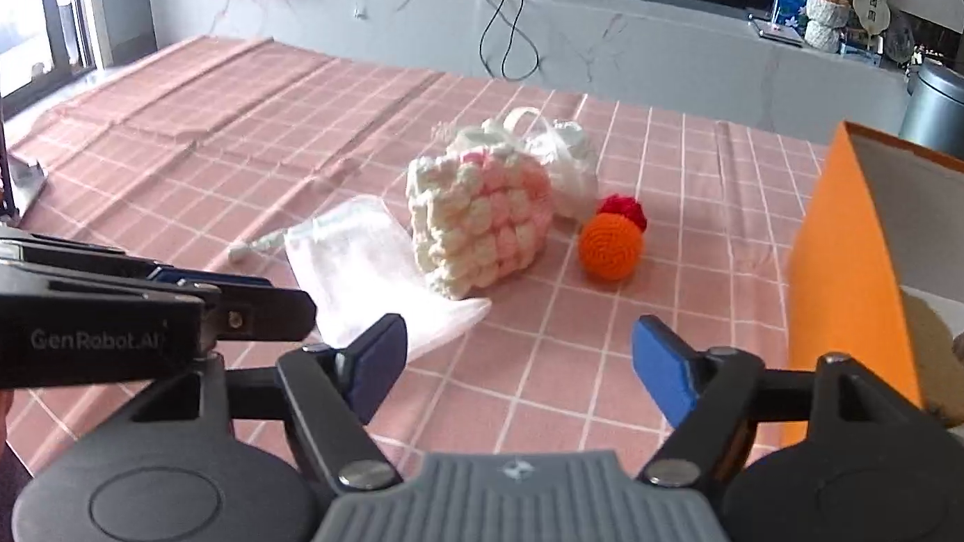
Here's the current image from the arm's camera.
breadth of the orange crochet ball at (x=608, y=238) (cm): 4.0
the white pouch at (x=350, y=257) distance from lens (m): 0.333
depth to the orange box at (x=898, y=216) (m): 0.305
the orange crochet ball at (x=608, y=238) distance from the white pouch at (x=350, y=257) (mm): 169
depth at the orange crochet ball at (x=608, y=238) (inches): 12.6
